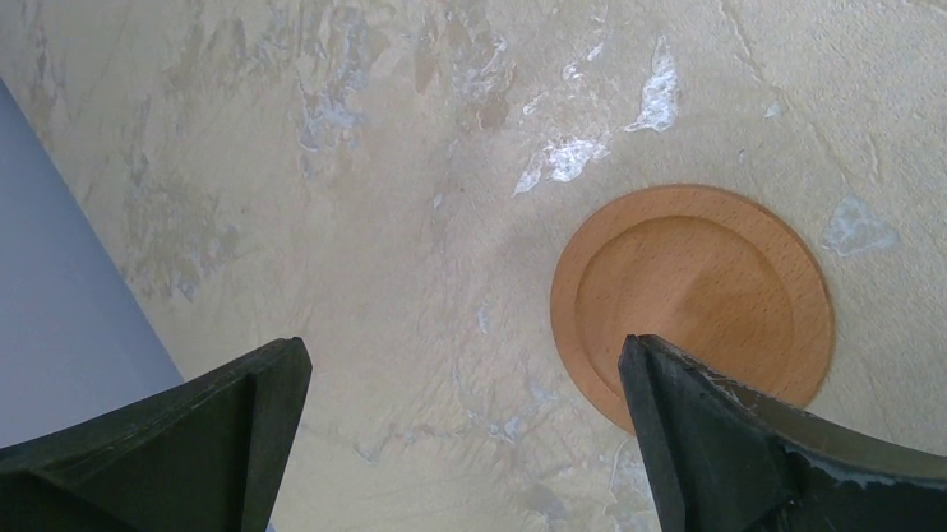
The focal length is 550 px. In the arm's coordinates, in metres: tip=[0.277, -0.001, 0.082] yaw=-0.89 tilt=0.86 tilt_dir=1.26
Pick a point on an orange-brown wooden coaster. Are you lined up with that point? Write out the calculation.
Orange-brown wooden coaster: at (688, 269)
Spot straight below the gripper: (567, 304)
Offset right in the image ≈ 0.042 m
Offset up in the image ≈ 0.016 m
Image right, in the arm's axes = (cos(yaw), sin(yaw)) = (cos(-0.89), sin(-0.89)) = (0.629, -0.777)
Image up, in the arm's axes = (-sin(yaw), cos(yaw)) = (0.777, 0.629)
Move = offset right * image right + offset up * image up = 0.042 * (0.629, -0.777) + 0.016 * (0.777, 0.629) = (0.039, -0.023) m
New position = tip + move = (0.277, -0.001) + (0.039, -0.023) = (0.316, -0.024) m
Length of the move = sqrt(0.039^2 + (-0.023)^2) = 0.045 m
Lined up (within 0.02 m)? 0.045 >= 0.02, so no
